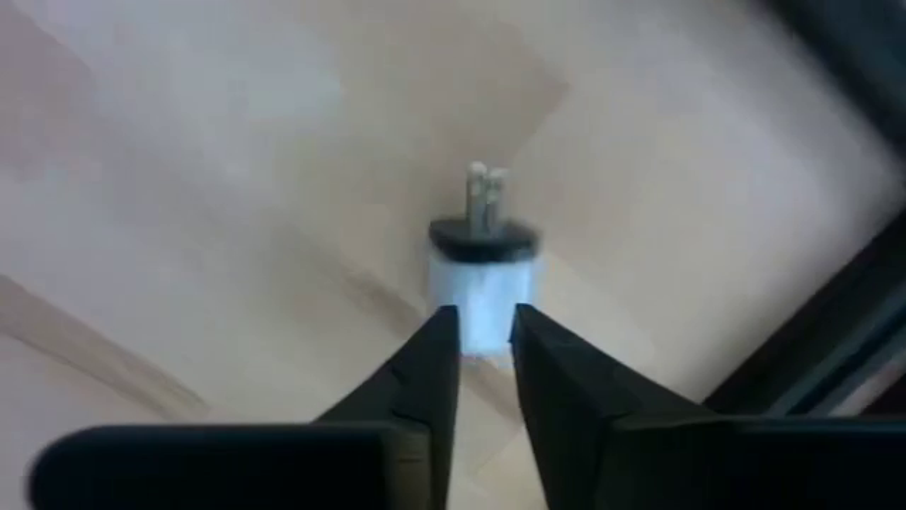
Question: How far are the pincers' tips from the small white clip? A rough figure will do.
Answer: ~21 millimetres

